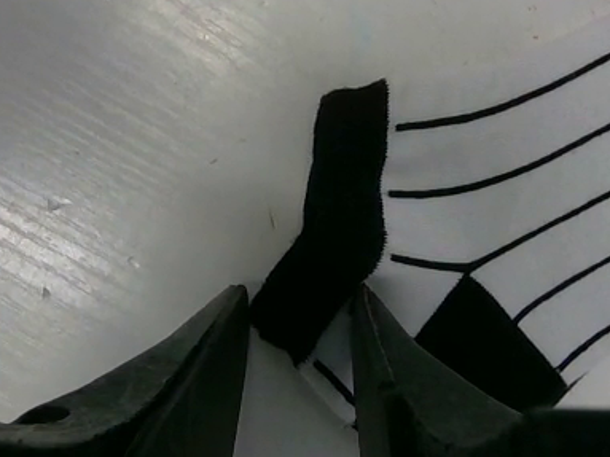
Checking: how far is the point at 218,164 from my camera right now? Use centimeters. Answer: 15.0
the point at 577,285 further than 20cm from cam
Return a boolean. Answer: False
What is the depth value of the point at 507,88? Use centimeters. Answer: 15.7
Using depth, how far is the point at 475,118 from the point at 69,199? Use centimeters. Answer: 10.0
